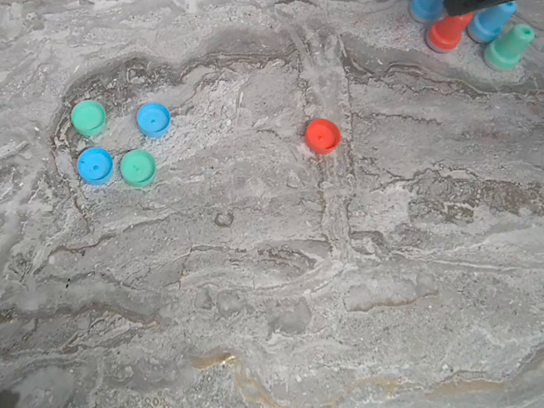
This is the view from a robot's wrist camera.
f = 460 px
(1) depth from camera for the spot at pixel <82, 242>
Answer in a sentence.
Solution: The spot at pixel <82, 242> is at a depth of 30.1 cm.
(2) Camera-to-spot at pixel <461, 38> range? Answer in a sentence.
Solution: The picture puts the spot at pixel <461, 38> at a depth of 45.9 cm.
(3) I'd like the distance from the camera to the spot at pixel <113, 210>. Answer in a sentence.
Solution: Measured from the camera, the spot at pixel <113, 210> is 31.5 cm away.
(4) i need the depth for the spot at pixel <0, 141>
Answer in a sentence.
Solution: The spot at pixel <0, 141> has a depth from the camera of 31.2 cm.
(5) Estimate depth: the spot at pixel <161, 284>. Answer in a sentence.
Solution: From where the picture was taken, the spot at pixel <161, 284> is about 30.6 cm away.
(6) What's the range from the camera to the spot at pixel <37, 65>? Answer in a sentence.
Solution: From the lens, the spot at pixel <37, 65> is about 34.4 cm away.
(7) Distance between the spot at pixel <82, 242> and the spot at pixel <37, 65> please
Answer in a sentence.
Solution: A straight line from the spot at pixel <82, 242> to the spot at pixel <37, 65> would be 15.1 cm long.
(8) Tell me the distance from the viewpoint to the spot at pixel <227, 167>. Tell me briefly.
Solution: The spot at pixel <227, 167> sits 35.2 cm from the camera.
